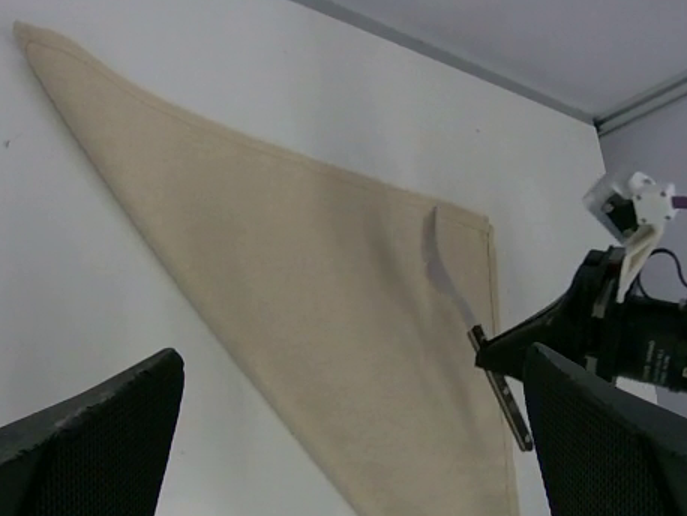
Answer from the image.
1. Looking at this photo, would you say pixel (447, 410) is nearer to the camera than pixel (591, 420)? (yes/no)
No.
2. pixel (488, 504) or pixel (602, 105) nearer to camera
I'd say pixel (488, 504).
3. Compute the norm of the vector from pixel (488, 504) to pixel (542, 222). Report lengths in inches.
Close to 14.0 inches.
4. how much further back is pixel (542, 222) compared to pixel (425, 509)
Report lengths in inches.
Roughly 9.4 inches.
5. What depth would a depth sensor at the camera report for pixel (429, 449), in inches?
Around 20.4 inches.
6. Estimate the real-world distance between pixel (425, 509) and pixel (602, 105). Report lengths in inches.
I'd say 27.1 inches.
